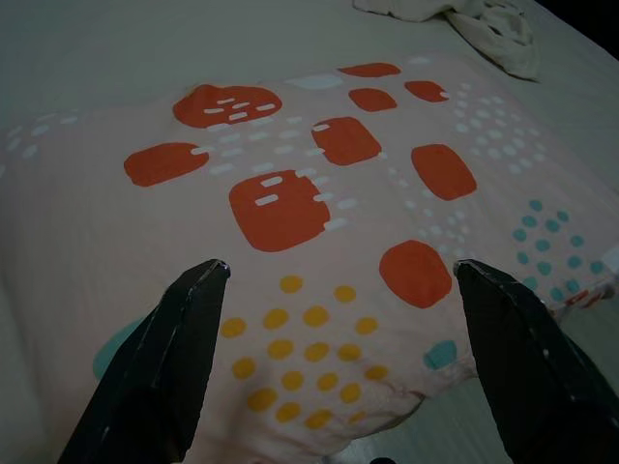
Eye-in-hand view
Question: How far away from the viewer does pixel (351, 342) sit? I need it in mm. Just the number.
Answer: 270

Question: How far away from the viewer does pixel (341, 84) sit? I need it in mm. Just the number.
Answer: 401

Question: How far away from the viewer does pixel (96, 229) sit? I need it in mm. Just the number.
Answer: 269

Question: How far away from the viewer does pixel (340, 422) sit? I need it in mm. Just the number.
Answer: 266

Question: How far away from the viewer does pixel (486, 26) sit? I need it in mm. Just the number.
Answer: 859

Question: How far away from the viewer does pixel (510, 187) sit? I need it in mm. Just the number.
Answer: 378

